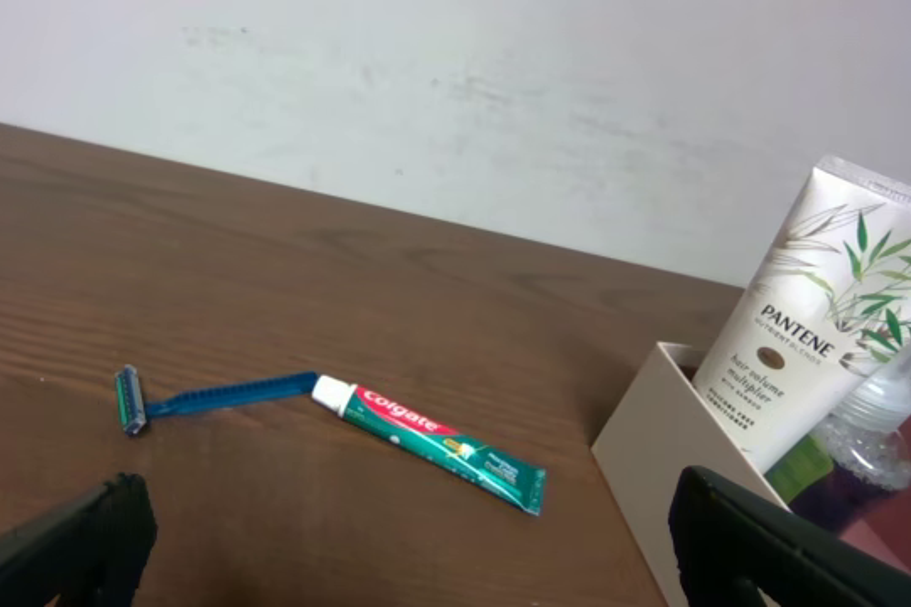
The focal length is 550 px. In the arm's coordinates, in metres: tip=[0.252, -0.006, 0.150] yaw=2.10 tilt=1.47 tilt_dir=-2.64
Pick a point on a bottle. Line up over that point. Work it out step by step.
Bottle: pixel (842, 471)
Spot straight below the gripper: below the picture
Offset right in the picture ≈ 0.236 m
Offset up in the picture ≈ 0.114 m
Picture right, in the arm's axes = (cos(yaw), sin(yaw)) = (cos(2.10), sin(2.10)) = (-0.505, 0.863)
Picture up, in the arm's axes = (-sin(yaw), cos(yaw)) = (-0.863, -0.505)
Move = offset right × picture right + offset up × picture up = 0.236 × (-0.505, 0.863) + 0.114 × (-0.863, -0.505) = (-0.218, 0.146) m
Goal = tip + move = (0.252, -0.006) + (-0.218, 0.146) = (0.034, 0.140) m
Length of the move = √((-0.218)² + 0.146²) = 0.262 m
Lined up before the move (within 0.02 m)? 0.262 ≥ 0.02, so no
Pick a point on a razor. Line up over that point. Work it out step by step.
Razor: pixel (220, 397)
Spot straight below the gripper: below the picture
Offset right in the picture ≈ -0.067 m
Offset up in the picture ≈ 0.182 m
Picture right, in the arm's axes = (cos(yaw), sin(yaw)) = (cos(2.10), sin(2.10)) = (-0.505, 0.863)
Picture up, in the arm's axes = (-sin(yaw), cos(yaw)) = (-0.863, -0.505)
Move = offset right × picture right + offset up × picture up = -0.067 × (-0.505, 0.863) + 0.182 × (-0.863, -0.505) = (-0.123, -0.150) m
Goal = tip + move = (0.252, -0.006) + (-0.123, -0.150) = (0.129, -0.156) m
Length of the move = √((-0.123)² + (-0.150)²) = 0.194 m
Lined up before the move (within 0.02 m)? 0.194 ≥ 0.02, so no
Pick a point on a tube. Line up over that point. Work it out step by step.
Tube: pixel (835, 309)
Spot straight below the gripper: below the picture
Offset right in the picture ≈ 0.195 m
Offset up in the picture ≈ 0.135 m
Picture right, in the arm's axes = (cos(yaw), sin(yaw)) = (cos(2.10), sin(2.10)) = (-0.505, 0.863)
Picture up, in the arm's axes = (-sin(yaw), cos(yaw)) = (-0.863, -0.505)
Move = offset right × picture right + offset up × picture up = 0.195 × (-0.505, 0.863) + 0.135 × (-0.863, -0.505) = (-0.215, 0.100) m
Goal = tip + move = (0.252, -0.006) + (-0.215, 0.100) = (0.037, 0.094) m
Length of the move = √((-0.215)² + 0.100²) = 0.237 m
Lined up before the move (within 0.02 m)? 0.237 ≥ 0.02, so no
